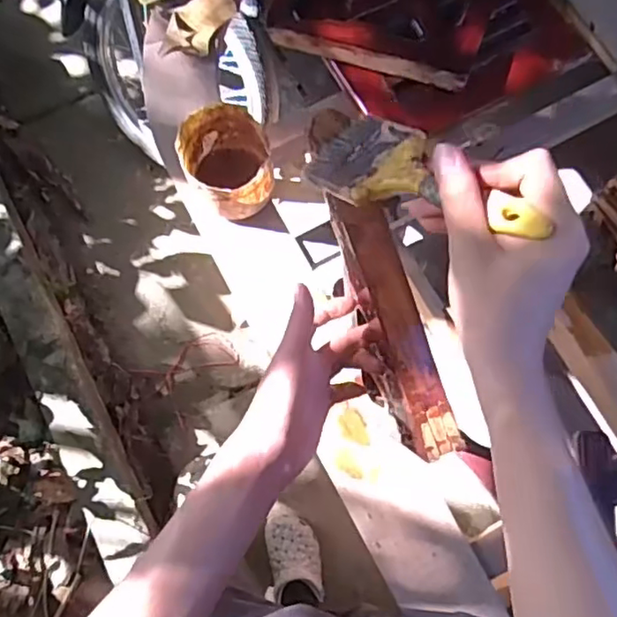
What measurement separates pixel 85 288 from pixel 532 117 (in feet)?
3.88

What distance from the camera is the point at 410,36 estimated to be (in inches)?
34.64

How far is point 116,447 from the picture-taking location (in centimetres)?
143.3

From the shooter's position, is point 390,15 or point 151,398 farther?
point 151,398

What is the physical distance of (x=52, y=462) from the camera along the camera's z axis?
4.862ft

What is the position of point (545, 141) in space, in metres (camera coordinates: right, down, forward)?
(0.354, -0.248, 0.927)

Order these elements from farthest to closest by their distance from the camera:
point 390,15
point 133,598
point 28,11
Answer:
point 28,11, point 390,15, point 133,598

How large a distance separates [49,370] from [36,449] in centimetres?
21.2

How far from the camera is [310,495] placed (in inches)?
57.67

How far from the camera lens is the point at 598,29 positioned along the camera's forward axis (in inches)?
37.45

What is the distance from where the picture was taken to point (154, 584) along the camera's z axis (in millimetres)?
398

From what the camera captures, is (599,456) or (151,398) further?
(151,398)

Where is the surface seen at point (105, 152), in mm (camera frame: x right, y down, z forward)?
(-572, -437, 1711)

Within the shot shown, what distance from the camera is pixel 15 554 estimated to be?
4.482 feet

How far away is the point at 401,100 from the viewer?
2.957 ft

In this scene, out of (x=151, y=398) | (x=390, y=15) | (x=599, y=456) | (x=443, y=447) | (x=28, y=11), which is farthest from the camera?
(x=28, y=11)

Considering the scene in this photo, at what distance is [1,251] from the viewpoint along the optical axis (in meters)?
1.51

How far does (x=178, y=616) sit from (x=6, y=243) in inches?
53.20

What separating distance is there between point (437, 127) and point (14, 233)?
1120 mm

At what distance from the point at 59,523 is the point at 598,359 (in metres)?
1.19

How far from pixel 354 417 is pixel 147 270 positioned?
1.02 metres

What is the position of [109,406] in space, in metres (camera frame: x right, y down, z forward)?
(-0.511, 0.251, 1.523)
